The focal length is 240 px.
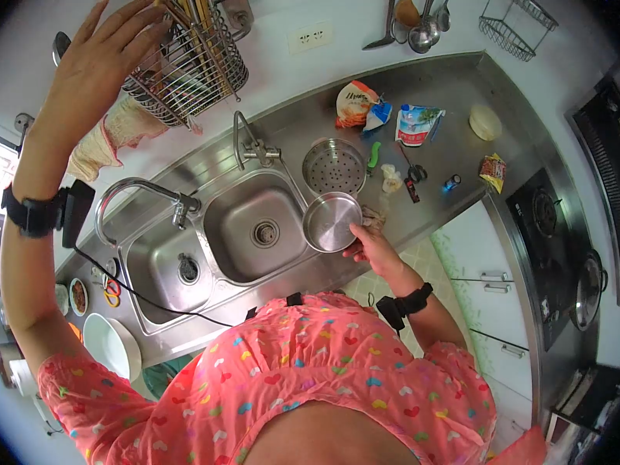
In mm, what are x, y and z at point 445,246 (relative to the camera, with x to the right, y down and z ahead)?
(727, 73, 1127)

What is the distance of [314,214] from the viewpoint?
0.525 m

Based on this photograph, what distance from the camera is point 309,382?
20.0 cm

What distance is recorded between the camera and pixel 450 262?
112.4 centimetres

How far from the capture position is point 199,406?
174mm

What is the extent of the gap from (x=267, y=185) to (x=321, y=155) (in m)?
0.276

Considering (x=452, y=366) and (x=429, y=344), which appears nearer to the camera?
(x=452, y=366)

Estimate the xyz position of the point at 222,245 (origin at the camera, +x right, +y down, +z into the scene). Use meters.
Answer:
(-0.309, 0.046, 0.800)

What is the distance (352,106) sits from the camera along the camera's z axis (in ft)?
2.050

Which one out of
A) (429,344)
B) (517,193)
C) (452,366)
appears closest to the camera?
(452,366)

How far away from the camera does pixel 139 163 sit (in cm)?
52.3

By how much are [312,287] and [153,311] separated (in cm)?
65.2

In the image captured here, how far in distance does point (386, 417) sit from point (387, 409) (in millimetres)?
10

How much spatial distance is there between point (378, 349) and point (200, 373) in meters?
0.214

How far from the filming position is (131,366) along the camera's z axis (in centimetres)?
53.8

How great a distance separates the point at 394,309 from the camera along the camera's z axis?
0.406 metres

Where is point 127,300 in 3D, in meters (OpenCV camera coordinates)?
(-0.671, 0.255, 0.661)

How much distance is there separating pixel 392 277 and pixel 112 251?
0.963 metres

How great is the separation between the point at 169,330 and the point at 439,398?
0.785 m

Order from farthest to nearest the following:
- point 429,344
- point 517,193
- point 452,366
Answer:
point 517,193, point 429,344, point 452,366

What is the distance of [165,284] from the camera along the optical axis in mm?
833
